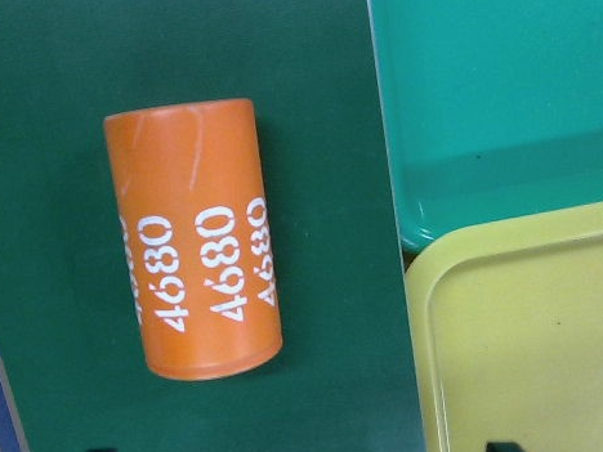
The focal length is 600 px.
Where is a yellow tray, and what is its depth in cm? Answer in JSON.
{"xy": [536, 310], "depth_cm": 29.6}
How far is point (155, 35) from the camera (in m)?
0.20
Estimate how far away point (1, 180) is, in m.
0.20
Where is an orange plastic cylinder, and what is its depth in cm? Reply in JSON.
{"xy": [187, 159], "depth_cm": 16.5}
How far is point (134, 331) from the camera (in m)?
0.22
